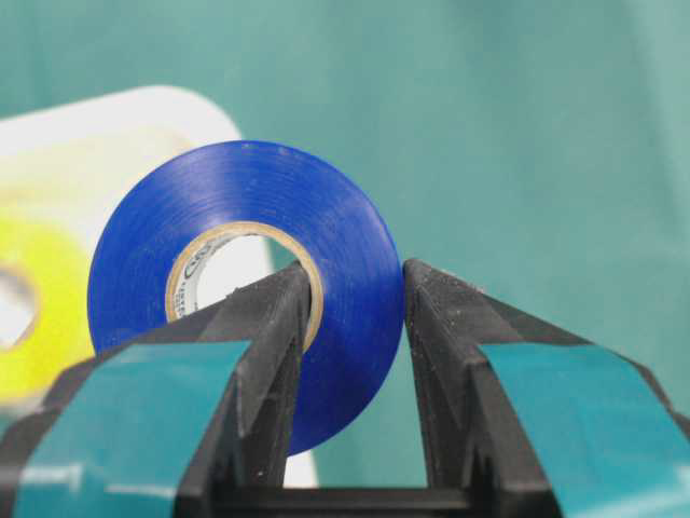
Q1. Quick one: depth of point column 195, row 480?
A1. 0.070 m

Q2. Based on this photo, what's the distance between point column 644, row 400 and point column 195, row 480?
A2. 0.050 m

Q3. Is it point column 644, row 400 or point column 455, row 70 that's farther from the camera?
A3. point column 455, row 70

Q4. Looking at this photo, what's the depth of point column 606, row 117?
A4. 0.261 m

